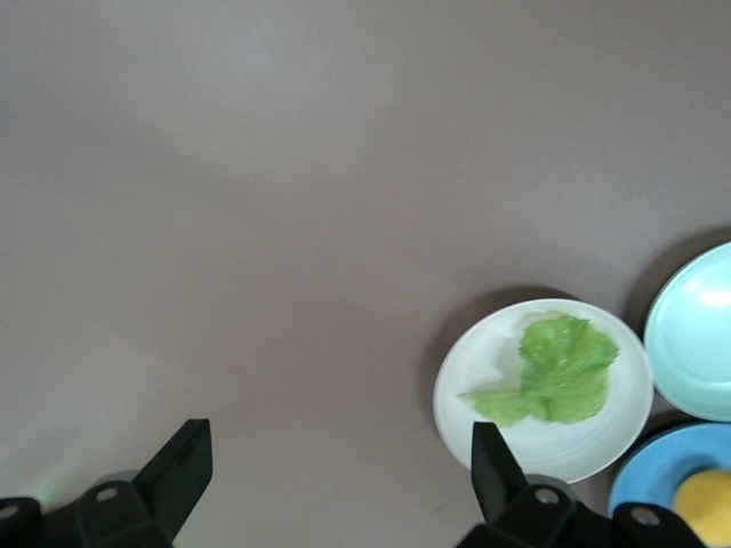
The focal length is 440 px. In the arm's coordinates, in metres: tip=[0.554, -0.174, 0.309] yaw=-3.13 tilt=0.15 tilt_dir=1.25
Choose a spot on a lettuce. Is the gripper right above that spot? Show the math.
Lettuce: at (567, 354)
Spot straight below the gripper: (374, 269)
Error right in the picture: about 0.202 m
Error up in the picture: about -0.088 m
Picture right, in the arm's axes = (cos(yaw), sin(yaw)) = (cos(-3.13), sin(-3.13)) = (-1.000, -0.012)
Picture up, in the arm's axes = (-sin(yaw), cos(yaw)) = (0.012, -1.000)
Move = error right * picture right + error up * picture up = 0.202 * (-1.000, -0.012) + (-0.088) * (0.012, -1.000) = (-0.203, 0.086) m
Target = tip + move = (0.554, -0.174) + (-0.203, 0.086) = (0.351, -0.088) m
Distance to move = sqrt((-0.203)^2 + 0.086^2) = 0.220 m
Lined up (within 0.02 m)? 0.220 >= 0.02, so no
